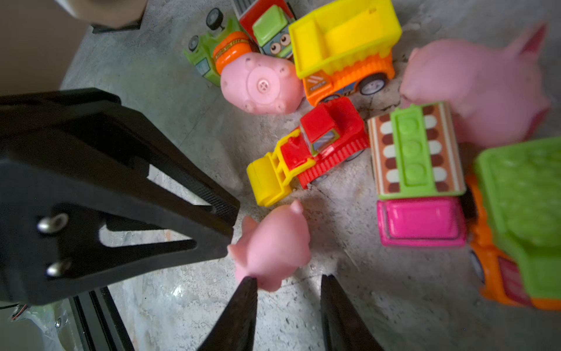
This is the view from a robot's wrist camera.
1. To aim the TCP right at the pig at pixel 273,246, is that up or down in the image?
Up
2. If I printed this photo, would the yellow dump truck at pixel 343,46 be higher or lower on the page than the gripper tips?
Higher
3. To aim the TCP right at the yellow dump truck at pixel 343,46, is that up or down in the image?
Up
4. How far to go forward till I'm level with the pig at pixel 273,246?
Around 0.007 m
